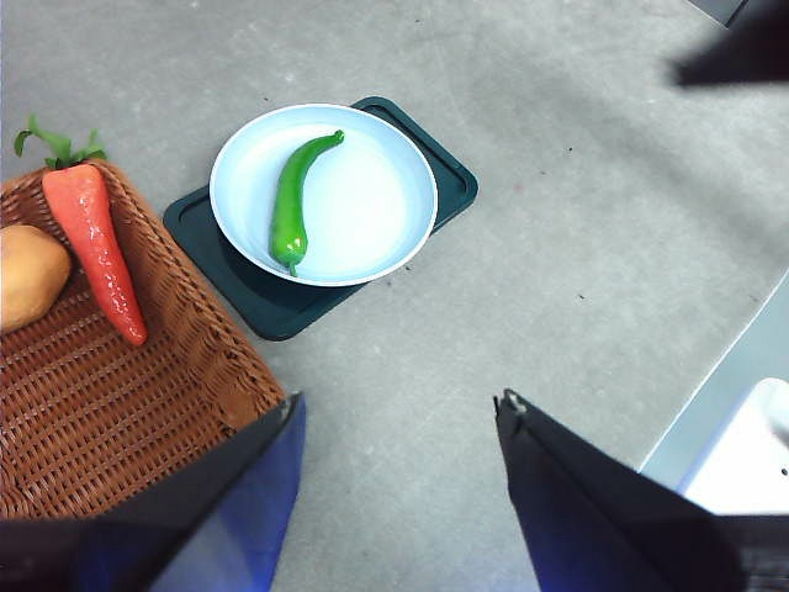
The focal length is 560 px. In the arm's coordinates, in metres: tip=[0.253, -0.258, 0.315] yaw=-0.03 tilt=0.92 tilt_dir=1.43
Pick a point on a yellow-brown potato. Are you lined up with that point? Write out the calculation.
Yellow-brown potato: at (37, 264)
Going straight down, the gripper lands at: (343, 565)
Gap right in the image ≈ -0.225 m
Gap up in the image ≈ 0.181 m
Image right, in the arm's axes = (cos(yaw), sin(yaw)) = (cos(-0.03), sin(-0.03)) = (1.000, -0.030)
Image up, in the arm's axes = (-sin(yaw), cos(yaw)) = (0.030, 1.000)
Move = gap right * image right + gap up * image up = -0.225 * (1.000, -0.030) + 0.181 * (0.030, 1.000) = (-0.220, 0.188) m
Target = tip + move = (0.253, -0.258) + (-0.220, 0.188) = (0.033, -0.070) m
Length of the move = sqrt((-0.220)^2 + 0.188^2) = 0.289 m
Lined up (within 0.02 m)? 0.289 >= 0.02, so no
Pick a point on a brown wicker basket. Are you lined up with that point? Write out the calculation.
Brown wicker basket: at (105, 413)
Going straight down, the gripper lands at: (343, 565)
Gap right in the image ≈ -0.172 m
Gap up in the image ≈ 0.094 m
Image right, in the arm's axes = (cos(yaw), sin(yaw)) = (cos(-0.03), sin(-0.03)) = (1.000, -0.030)
Image up, in the arm's axes = (-sin(yaw), cos(yaw)) = (0.030, 1.000)
Move = gap right * image right + gap up * image up = -0.172 * (1.000, -0.030) + 0.094 * (0.030, 1.000) = (-0.169, 0.099) m
Target = tip + move = (0.253, -0.258) + (-0.169, 0.099) = (0.084, -0.159) m
Length of the move = sqrt((-0.169)^2 + 0.099^2) = 0.196 m
Lined up (within 0.02 m)? 0.196 >= 0.02, so no
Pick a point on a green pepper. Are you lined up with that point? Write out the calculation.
Green pepper: at (289, 233)
Going straight down, the gripper lands at: (343, 565)
Gap right in the image ≈ -0.058 m
Gap up in the image ≈ 0.238 m
Image right, in the arm's axes = (cos(yaw), sin(yaw)) = (cos(-0.03), sin(-0.03)) = (1.000, -0.030)
Image up, in the arm's axes = (-sin(yaw), cos(yaw)) = (0.030, 1.000)
Move = gap right * image right + gap up * image up = -0.058 * (1.000, -0.030) + 0.238 * (0.030, 1.000) = (-0.051, 0.240) m
Target = tip + move = (0.253, -0.258) + (-0.051, 0.240) = (0.202, -0.018) m
Length of the move = sqrt((-0.051)^2 + 0.240^2) = 0.245 m
Lined up (within 0.02 m)? 0.245 >= 0.02, so no
